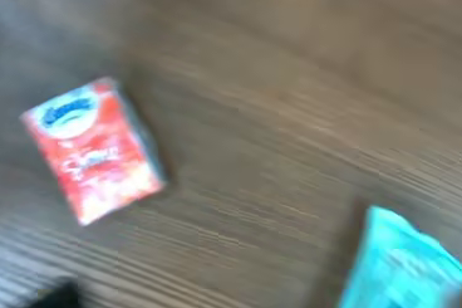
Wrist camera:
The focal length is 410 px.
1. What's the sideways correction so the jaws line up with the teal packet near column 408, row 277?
0.087 meters right to line up with the teal packet near column 408, row 277.
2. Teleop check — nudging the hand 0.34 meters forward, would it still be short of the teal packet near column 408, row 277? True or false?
false
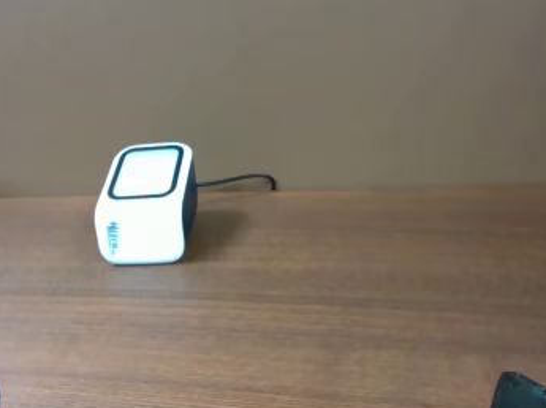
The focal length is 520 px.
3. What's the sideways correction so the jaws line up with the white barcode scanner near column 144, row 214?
0.098 meters left to line up with the white barcode scanner near column 144, row 214.
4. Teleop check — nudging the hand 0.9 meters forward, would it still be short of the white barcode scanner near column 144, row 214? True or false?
false
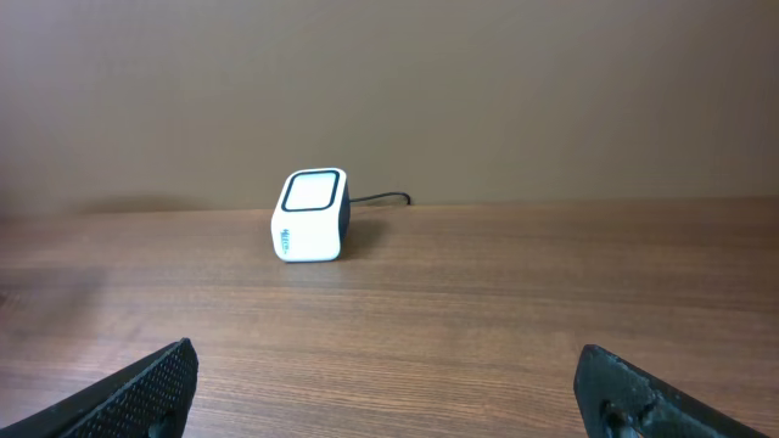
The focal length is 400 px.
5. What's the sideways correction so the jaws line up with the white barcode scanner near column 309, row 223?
0.098 meters left to line up with the white barcode scanner near column 309, row 223.
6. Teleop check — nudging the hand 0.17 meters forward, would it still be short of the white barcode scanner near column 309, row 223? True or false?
true
